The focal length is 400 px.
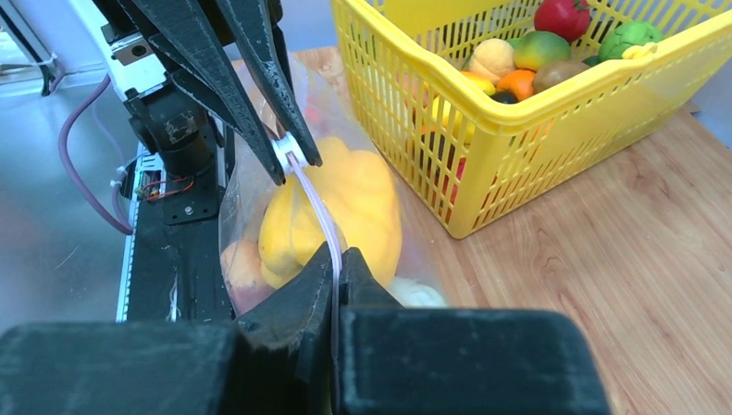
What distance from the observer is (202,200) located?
1.727ft

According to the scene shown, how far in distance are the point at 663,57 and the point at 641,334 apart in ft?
0.923

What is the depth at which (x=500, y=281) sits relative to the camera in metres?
0.466

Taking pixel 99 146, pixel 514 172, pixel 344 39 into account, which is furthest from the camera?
pixel 99 146

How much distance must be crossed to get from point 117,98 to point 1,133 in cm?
18.2

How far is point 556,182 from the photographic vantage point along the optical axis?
20.22 inches

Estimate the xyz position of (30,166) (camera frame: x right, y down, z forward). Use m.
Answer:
(-0.506, -0.062, 0.580)

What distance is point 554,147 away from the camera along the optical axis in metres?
0.399

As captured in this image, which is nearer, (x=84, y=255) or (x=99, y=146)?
(x=84, y=255)

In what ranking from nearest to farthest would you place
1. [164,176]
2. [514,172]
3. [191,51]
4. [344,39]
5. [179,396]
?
[179,396], [191,51], [514,172], [344,39], [164,176]

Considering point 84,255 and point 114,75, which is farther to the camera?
point 84,255

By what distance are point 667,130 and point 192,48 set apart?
2.315ft

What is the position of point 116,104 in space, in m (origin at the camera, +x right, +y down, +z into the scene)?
(-0.424, -0.175, 0.657)

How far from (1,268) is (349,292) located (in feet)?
1.942

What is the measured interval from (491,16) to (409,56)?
37.3 centimetres

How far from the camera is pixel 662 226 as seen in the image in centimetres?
50.7

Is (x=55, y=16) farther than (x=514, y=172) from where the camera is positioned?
Yes

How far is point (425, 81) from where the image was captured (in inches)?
13.85

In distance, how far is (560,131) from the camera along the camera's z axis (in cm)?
36.7

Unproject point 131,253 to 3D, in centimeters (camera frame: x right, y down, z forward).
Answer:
(-29.3, 5.7, 48.8)

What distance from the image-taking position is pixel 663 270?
0.472 m

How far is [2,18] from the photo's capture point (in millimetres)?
603

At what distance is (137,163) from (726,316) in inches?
30.23
